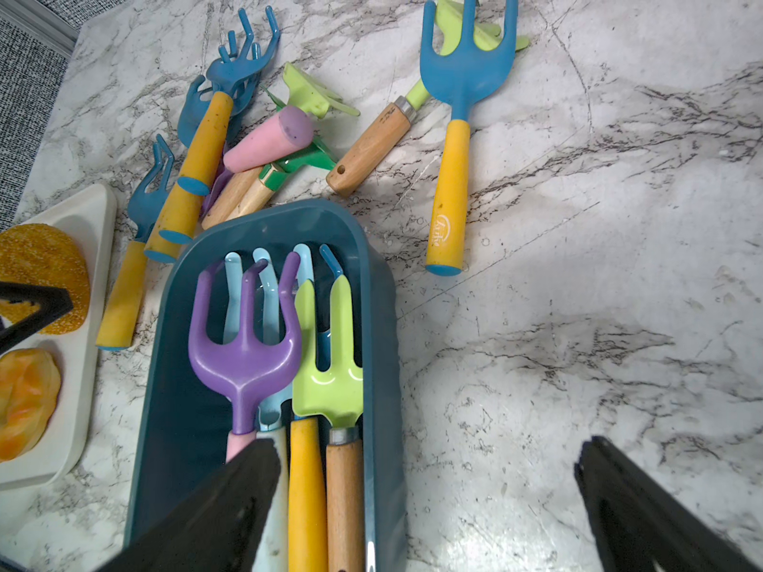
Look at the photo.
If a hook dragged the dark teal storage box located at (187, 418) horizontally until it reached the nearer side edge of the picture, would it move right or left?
left
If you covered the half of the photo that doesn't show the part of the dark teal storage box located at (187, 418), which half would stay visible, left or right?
left
